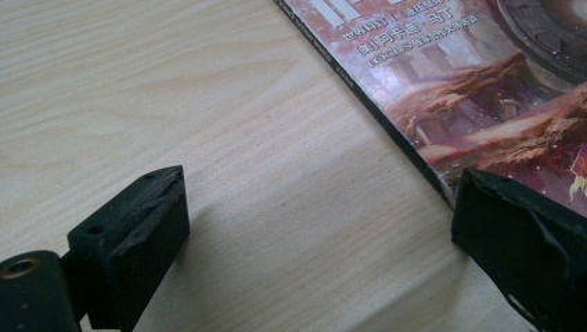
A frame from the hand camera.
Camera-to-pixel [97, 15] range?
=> ~15.5 centimetres
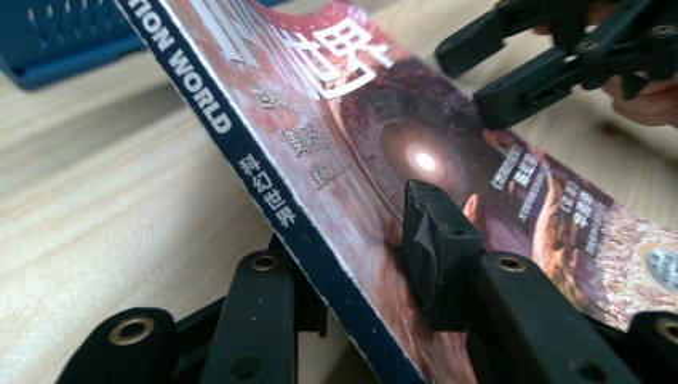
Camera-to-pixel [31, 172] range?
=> ~12.1 centimetres
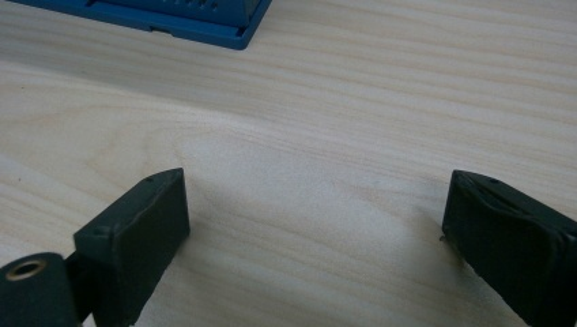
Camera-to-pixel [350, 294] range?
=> ~9.2 centimetres
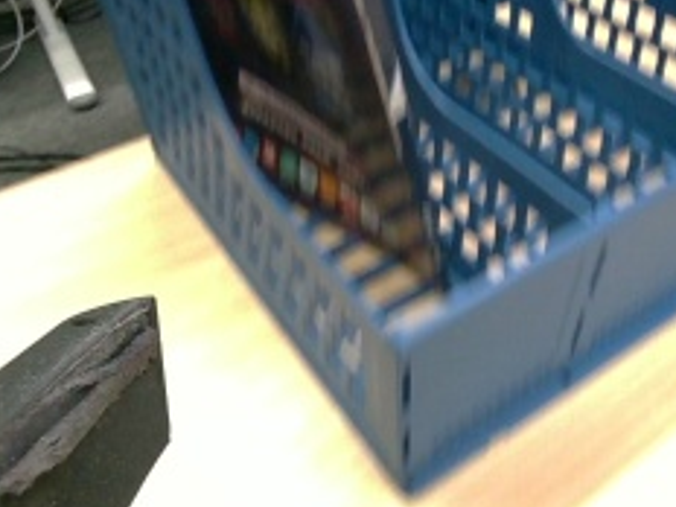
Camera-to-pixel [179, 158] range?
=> ~34.0 centimetres
